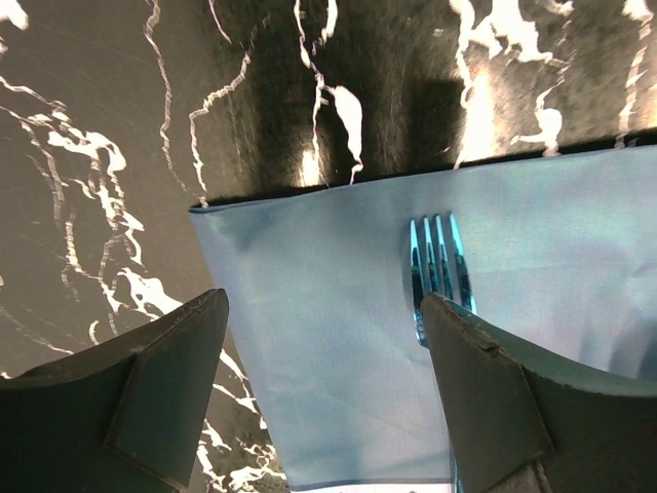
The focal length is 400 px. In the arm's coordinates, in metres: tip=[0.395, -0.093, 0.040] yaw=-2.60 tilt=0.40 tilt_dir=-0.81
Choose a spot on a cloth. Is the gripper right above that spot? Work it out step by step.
Cloth: pixel (311, 267)
Going straight down, the gripper lands at: (331, 264)
Error right in the image: about -0.010 m
Error up in the image: about -0.002 m
Image right, in the arm's axes = (cos(yaw), sin(yaw)) = (cos(-2.60), sin(-2.60)) = (-0.857, -0.516)
Image up, in the arm's axes = (-sin(yaw), cos(yaw)) = (0.516, -0.857)
Move = error right * image right + error up * image up = -0.010 * (-0.857, -0.516) + (-0.002) * (0.516, -0.857) = (0.008, 0.007) m
Goal = tip + move = (0.395, -0.093) + (0.008, 0.007) = (0.403, -0.086) m
Length of the move = sqrt(0.008^2 + 0.007^2) = 0.011 m
Lined up (within 0.02 m)? 0.011 < 0.02, so yes
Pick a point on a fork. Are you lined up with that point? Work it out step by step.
Fork: pixel (429, 267)
Going straight down, the gripper lands at: (331, 264)
Error right in the image: about 0.040 m
Error up in the image: about 0.005 m
Image right, in the arm's axes = (cos(yaw), sin(yaw)) = (cos(-2.60), sin(-2.60)) = (-0.857, -0.516)
Image up, in the arm's axes = (-sin(yaw), cos(yaw)) = (0.516, -0.857)
Move = error right * image right + error up * image up = 0.040 * (-0.857, -0.516) + 0.005 * (0.516, -0.857) = (-0.032, -0.025) m
Goal = tip + move = (0.395, -0.093) + (-0.032, -0.025) = (0.363, -0.118) m
Length of the move = sqrt((-0.032)^2 + (-0.025)^2) = 0.041 m
Lined up (within 0.02 m)? 0.041 >= 0.02, so no
